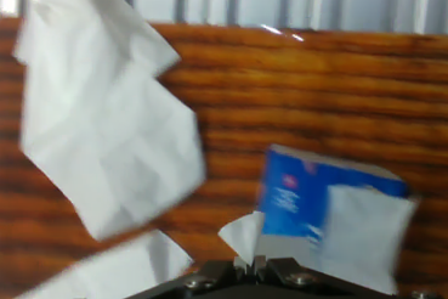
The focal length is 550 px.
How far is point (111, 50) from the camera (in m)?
0.39
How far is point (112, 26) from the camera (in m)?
0.40
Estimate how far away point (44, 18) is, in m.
0.40
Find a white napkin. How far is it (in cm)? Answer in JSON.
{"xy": [108, 130], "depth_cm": 40.6}
